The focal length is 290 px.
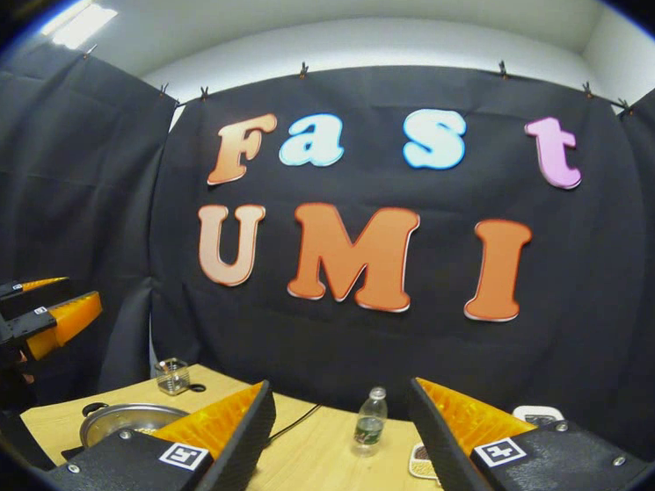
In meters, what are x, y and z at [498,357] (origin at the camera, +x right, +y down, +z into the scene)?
(0.463, 0.336, 0.600)

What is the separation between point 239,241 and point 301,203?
0.251 meters

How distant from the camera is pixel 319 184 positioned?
0.824 m

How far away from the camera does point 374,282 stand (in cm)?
75.7

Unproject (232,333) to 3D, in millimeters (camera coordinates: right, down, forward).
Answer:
(-344, 352, 922)

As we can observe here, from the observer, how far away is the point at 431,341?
681 millimetres

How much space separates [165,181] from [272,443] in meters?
1.200

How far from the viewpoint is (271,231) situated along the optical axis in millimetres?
867

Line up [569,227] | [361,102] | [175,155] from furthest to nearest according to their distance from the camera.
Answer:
[175,155] > [361,102] > [569,227]

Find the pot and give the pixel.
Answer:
(126, 420)

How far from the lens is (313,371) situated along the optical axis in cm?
80.9

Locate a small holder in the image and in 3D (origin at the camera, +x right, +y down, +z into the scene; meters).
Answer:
[171,375], at (-0.490, 0.445, 0.686)

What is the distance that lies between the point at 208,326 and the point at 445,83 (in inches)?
49.66

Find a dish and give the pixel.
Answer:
[423, 462]

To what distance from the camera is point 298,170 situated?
0.843 meters

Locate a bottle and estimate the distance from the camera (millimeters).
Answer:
(370, 420), 468 millimeters

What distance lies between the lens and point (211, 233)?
3.050 ft

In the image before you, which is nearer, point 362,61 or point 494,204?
point 494,204

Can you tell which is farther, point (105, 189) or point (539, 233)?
point (105, 189)

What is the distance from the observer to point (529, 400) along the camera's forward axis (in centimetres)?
53.8

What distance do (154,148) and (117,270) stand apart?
2.180ft
